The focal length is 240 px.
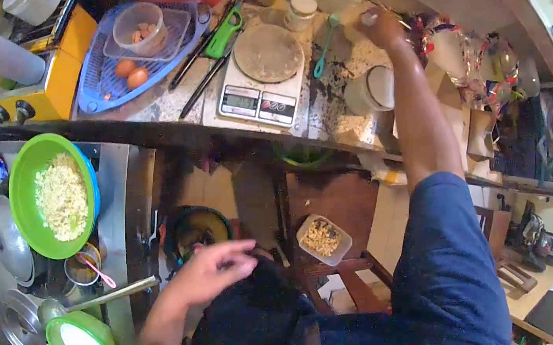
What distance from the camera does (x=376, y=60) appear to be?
52.7cm

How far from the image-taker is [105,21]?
1.111ft

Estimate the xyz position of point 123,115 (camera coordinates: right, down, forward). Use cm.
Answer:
(-31.3, -12.5, 42.0)

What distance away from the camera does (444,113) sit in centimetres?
56.8

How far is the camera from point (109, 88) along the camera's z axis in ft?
1.329

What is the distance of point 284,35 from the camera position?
17.72 inches

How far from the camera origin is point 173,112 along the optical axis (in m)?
0.443

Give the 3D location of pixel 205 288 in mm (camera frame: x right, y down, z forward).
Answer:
(-96, 159, 295)

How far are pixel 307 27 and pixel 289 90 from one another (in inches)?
7.28

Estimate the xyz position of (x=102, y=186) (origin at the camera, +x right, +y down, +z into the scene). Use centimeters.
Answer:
(-37.1, 2.3, 42.2)

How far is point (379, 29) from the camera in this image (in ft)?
1.241

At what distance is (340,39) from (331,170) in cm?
52.1

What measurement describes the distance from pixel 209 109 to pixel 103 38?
0.296m

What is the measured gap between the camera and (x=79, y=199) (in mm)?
359

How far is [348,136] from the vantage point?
1.684 feet
